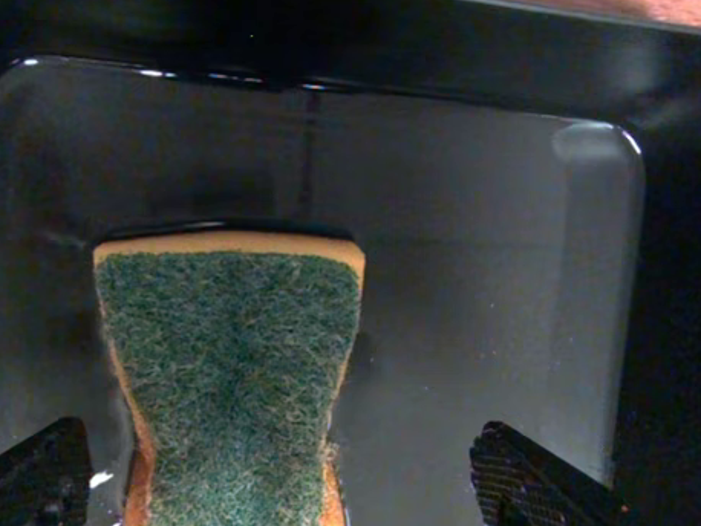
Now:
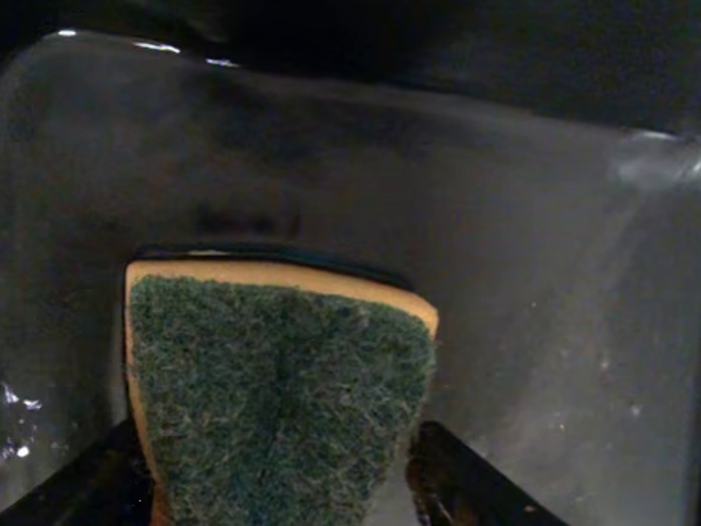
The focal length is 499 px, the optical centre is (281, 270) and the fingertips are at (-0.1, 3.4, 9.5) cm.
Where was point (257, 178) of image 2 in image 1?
[212, 162]
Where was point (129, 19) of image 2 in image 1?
[94, 40]
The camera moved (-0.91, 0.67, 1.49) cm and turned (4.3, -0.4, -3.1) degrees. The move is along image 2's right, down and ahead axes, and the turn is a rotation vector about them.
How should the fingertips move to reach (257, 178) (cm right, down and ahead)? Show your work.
Match in image 1: (212, 162)
Lens distortion: small
With the camera's turn undone = (212, 162) rotated by (-4.3, 0.4, 3.1) degrees = (221, 197)
Parallax in x = 221 - 257 = -36 px
Pixels from centre = 221 - 281 = -60 px
Depth = (focal length * move right - pixels from centre * move ahead) / parallax = (499 * (-0.91) - (-60) * 1.49) / (-36) = (-454.09 - (-89.4)) / (-36) = -364.69 / (-36) = 10.1 cm
Right of the camera = (x - centre x) * depth / focal length = (257 - 281) * 10.1 / 499 = -0.5 cm
Down from the camera = (y - centre y) * depth / focal length = (178 - 270) * 10.1 / 499 = -1.9 cm
From the fingertips = (right, down, depth) - fingertips = (-0.5, -1.9, 10.1) - (-0.1, 3.4, 9.5) = (-0.4, -5.3, 0.6) cm
Would the fingertips close on that exact spot? no
